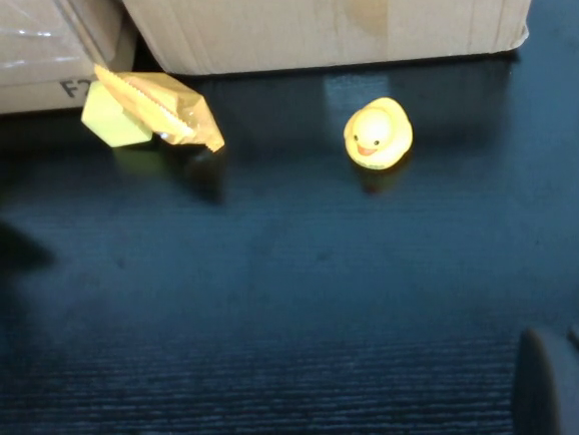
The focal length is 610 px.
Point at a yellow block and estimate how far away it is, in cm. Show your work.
Position in the image: (118, 128)
Opposite edges: (87, 98), (134, 143)
Apparent size = sqrt((134 - 87)^2 + (143 - 98)^2) = 65 px
Real size: about 4.6 cm
Distance from the camera = focal length * real size / apparent size = 610 * 4.6 / 65 = 43.2 cm
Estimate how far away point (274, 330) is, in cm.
38.7
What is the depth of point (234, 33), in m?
0.45
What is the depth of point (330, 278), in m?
0.40
